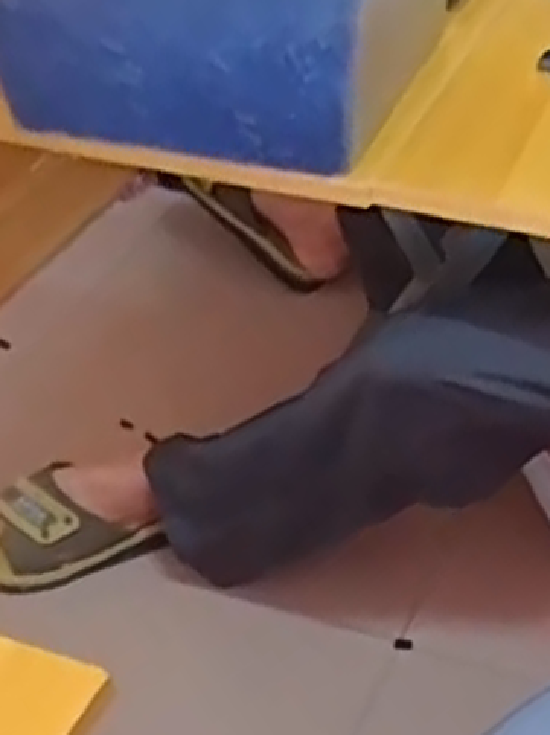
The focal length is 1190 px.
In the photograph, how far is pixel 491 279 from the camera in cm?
96.0

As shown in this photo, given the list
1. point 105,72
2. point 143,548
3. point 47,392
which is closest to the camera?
point 105,72

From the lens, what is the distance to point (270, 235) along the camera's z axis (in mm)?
1651

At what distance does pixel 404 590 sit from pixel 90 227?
73.1cm

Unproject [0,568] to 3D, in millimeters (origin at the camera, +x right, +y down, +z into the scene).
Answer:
(-283, 208, 1245)

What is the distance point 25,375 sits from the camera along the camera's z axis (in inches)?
63.94

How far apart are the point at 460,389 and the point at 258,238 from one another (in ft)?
2.750

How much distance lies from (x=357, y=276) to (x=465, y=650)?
25.89 inches

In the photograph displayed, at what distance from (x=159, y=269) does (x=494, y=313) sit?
782 mm

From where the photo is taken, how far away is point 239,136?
0.829 metres

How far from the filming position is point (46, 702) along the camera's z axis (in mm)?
479

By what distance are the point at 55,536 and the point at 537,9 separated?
0.671 m

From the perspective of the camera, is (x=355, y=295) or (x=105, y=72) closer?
(x=105, y=72)

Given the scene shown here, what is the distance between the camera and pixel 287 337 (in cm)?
171.2

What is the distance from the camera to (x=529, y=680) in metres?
1.114

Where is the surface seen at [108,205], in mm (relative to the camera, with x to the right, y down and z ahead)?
(-216, -208, 1656)

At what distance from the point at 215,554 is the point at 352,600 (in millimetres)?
142

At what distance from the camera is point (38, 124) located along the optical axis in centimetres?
87.6

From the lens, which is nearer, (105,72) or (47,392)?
(105,72)

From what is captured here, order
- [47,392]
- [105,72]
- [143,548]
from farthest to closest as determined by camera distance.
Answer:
[47,392] → [143,548] → [105,72]

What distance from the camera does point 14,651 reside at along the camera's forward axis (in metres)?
0.501

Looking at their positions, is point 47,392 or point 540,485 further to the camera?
point 47,392

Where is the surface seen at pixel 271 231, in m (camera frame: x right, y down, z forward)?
(-0.002, -0.178, 1.649)
